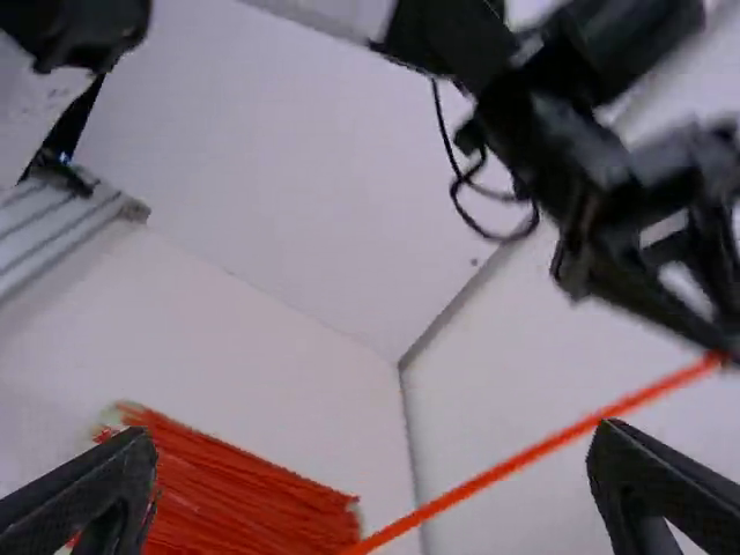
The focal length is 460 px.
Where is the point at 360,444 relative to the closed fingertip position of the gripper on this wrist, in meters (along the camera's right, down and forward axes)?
(-0.020, 0.242, 0.680)

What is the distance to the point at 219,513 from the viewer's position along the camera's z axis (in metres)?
0.523

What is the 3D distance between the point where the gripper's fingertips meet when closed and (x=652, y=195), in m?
0.195

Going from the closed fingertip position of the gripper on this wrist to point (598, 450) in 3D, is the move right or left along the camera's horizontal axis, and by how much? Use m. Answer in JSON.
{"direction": "right", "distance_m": 0.046}

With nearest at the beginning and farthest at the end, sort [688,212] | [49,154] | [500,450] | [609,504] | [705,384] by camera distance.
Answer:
[609,504]
[688,212]
[705,384]
[500,450]
[49,154]

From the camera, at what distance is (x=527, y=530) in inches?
22.85

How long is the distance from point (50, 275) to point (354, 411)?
529 mm

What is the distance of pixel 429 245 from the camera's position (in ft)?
3.012

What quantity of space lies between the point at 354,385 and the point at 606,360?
46.2 cm

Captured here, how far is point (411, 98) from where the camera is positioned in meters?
0.783

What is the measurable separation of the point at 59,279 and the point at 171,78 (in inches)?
14.71

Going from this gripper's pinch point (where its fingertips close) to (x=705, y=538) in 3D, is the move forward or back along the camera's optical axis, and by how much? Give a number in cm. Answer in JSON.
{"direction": "back", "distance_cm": 3.1}

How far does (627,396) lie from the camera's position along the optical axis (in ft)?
1.845

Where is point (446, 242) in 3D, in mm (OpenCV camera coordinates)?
(152, -82, 916)

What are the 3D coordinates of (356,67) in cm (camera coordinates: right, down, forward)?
(-2.5, -36.0, 75.6)

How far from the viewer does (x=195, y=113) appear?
2.570 ft

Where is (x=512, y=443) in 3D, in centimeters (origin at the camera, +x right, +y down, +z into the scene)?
(21.2, 24.1, 67.8)

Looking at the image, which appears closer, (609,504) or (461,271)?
(609,504)

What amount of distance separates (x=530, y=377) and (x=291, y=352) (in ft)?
1.389

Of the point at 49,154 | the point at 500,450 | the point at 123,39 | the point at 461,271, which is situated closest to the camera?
the point at 123,39

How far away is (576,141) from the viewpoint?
0.240 meters

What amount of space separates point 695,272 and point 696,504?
0.208 meters

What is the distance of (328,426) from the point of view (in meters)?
0.760

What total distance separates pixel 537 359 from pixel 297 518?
0.428 m

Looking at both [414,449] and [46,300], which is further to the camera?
[414,449]

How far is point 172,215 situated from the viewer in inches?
34.02

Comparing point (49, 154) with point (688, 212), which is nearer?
point (688, 212)
